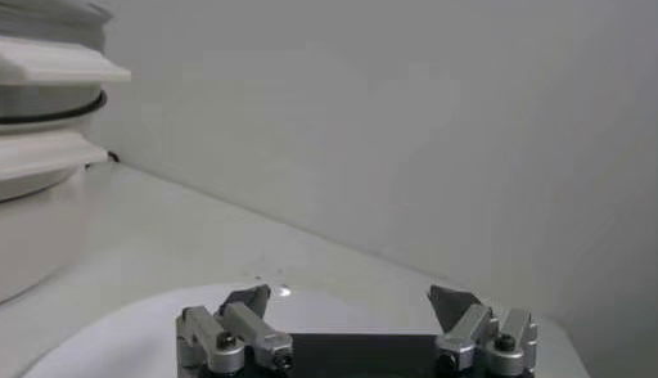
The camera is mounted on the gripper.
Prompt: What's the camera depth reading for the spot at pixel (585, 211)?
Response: roughly 49.0 cm

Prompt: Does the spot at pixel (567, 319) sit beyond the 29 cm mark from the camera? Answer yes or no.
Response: yes

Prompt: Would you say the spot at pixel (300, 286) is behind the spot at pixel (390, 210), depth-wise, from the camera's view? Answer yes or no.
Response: no

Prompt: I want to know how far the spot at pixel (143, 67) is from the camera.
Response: roughly 58.4 cm

